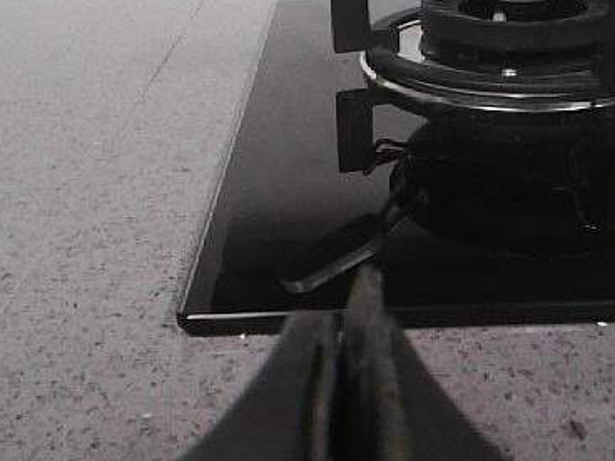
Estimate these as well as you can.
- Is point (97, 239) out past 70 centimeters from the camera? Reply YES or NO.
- NO
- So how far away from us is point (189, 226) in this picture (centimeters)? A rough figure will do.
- 31 centimeters
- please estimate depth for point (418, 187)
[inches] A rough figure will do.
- 13 inches
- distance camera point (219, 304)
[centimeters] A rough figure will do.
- 26 centimeters
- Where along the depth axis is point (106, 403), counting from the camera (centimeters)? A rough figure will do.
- 23 centimeters
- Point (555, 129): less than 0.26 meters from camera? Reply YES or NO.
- NO
